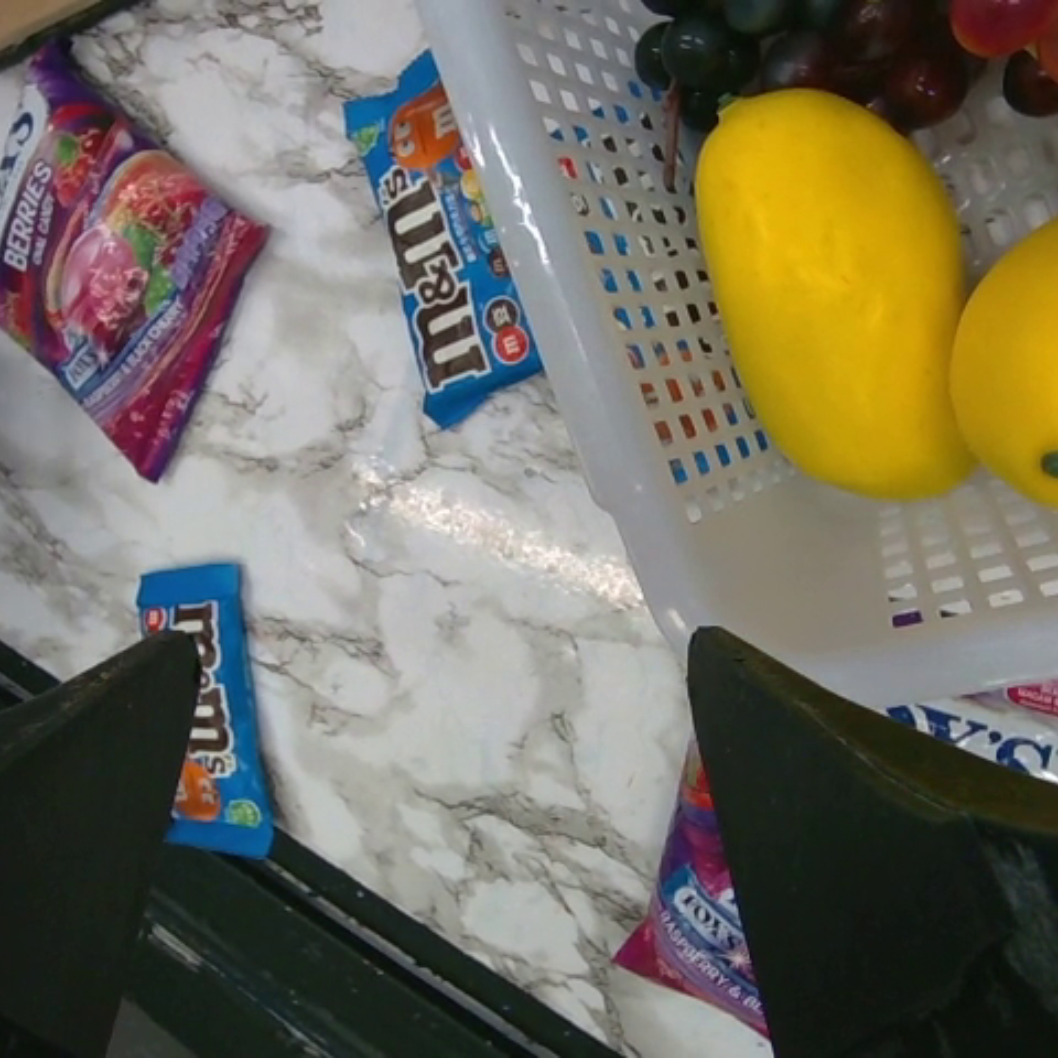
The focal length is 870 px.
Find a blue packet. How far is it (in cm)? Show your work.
Pixel: (470, 329)
Edges: (387, 96), (486, 395)
Apparent span = sqrt((486 - 387)^2 + (395 - 96)^2) = 315 px
Physical span ≈ 11.9 cm
Depth = focal length * physical span / apparent span = 870 * 11.9 / 315 = 32.9 cm
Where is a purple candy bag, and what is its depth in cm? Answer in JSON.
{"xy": [111, 263], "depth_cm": 37.7}
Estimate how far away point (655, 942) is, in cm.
31.6
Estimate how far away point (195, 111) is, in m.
0.380
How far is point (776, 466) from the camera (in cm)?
26.2
